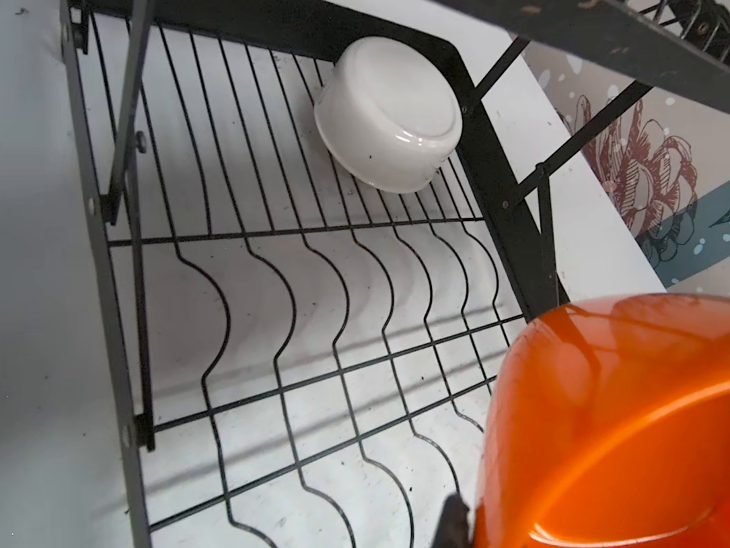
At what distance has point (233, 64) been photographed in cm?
35.5

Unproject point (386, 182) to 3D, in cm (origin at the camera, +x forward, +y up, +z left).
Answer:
(34.5, 6.5, -1.9)

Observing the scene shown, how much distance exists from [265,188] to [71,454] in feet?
0.552

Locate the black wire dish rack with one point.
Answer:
(110, 280)

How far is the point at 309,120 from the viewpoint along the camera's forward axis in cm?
36.6

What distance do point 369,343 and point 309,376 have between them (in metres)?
0.046

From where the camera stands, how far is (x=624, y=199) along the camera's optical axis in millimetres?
623

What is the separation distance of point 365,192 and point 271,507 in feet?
0.679

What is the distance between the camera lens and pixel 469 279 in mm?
364

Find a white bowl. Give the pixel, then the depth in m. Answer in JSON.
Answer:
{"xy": [389, 115], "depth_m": 0.313}

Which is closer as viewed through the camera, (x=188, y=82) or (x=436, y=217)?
(x=188, y=82)

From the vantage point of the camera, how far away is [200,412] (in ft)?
0.868

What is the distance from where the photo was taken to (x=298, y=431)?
0.897ft

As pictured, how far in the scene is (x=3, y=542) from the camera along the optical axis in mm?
223

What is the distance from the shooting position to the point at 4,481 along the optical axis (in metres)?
0.231

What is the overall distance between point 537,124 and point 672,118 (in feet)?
0.632

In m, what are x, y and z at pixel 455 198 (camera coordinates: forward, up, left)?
(0.395, 0.063, -0.082)

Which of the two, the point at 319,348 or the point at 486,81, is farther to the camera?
the point at 486,81

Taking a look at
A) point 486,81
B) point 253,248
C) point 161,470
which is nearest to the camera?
point 161,470
